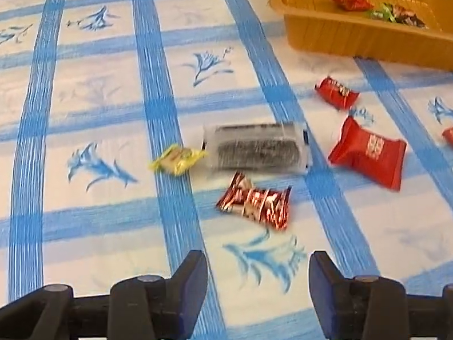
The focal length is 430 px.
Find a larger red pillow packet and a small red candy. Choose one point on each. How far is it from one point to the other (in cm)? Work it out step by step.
Larger red pillow packet: pixel (368, 150), depth ≈ 34.3 cm
Small red candy: pixel (336, 92), depth ≈ 40.3 cm
Offset in the image plane ≈ 5.9 cm
Depth offset = 40.3 - 34.3 = 6.0 cm
Distance = sqrt(offset in the image plane^2 + depth offset^2) = sqrt(5.9^2 + 6.0^2) = 8.4 cm
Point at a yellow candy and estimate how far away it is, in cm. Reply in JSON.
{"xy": [178, 159], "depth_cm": 33.0}
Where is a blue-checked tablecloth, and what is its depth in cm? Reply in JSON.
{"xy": [41, 115], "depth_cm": 36.6}
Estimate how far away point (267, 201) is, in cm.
31.5
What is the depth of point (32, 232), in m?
0.29
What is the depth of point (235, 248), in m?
0.30
